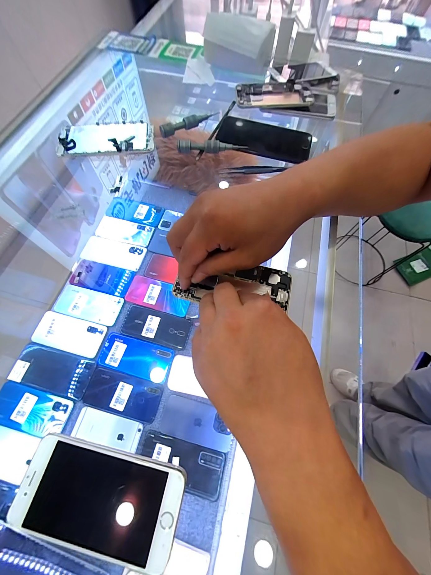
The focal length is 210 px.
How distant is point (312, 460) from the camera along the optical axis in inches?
4.90

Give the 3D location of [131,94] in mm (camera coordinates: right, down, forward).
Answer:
(-664, -1523, 1697)

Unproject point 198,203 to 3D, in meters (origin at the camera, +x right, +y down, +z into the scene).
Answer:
(-0.015, -0.076, 0.196)

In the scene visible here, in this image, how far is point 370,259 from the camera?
49.02 inches

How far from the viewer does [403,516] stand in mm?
887

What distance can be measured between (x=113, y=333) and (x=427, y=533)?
1402 millimetres

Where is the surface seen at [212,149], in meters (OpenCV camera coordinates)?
(-0.005, -0.219, 0.341)

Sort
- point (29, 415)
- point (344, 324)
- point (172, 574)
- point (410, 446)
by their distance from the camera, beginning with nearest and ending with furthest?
point (172, 574) → point (29, 415) → point (410, 446) → point (344, 324)

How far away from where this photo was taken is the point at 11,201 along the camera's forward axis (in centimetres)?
117.4

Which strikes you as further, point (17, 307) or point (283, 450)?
point (17, 307)

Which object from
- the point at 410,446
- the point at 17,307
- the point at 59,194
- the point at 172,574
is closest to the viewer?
the point at 172,574

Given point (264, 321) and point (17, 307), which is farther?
point (17, 307)

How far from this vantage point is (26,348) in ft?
1.592

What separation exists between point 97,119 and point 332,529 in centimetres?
212.1

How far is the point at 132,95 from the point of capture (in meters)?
1.706

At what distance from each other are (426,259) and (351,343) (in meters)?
0.747

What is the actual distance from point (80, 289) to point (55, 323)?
93 millimetres

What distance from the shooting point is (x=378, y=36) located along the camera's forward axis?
47.70 inches

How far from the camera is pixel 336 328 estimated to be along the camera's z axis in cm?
116.2

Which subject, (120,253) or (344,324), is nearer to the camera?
(120,253)

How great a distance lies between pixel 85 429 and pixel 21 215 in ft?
4.500

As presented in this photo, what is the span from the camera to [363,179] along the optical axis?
227mm

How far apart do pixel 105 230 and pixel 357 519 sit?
0.685m
